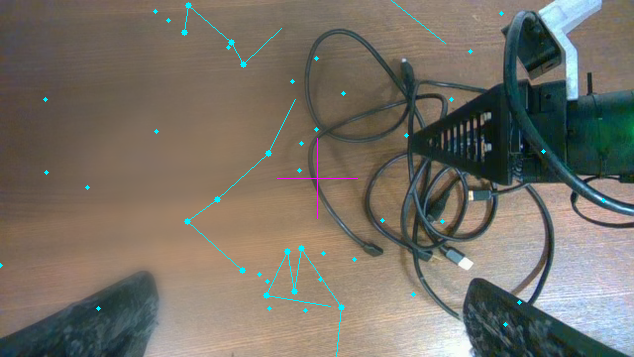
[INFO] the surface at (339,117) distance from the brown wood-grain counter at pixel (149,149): 249 millimetres
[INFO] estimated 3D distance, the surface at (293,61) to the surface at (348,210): 218 millimetres
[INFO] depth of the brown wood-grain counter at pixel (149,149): 409 millimetres
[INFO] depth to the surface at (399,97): 439 millimetres
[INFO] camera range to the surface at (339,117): 429 millimetres
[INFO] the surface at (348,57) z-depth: 450 millimetres
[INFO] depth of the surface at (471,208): 407 millimetres
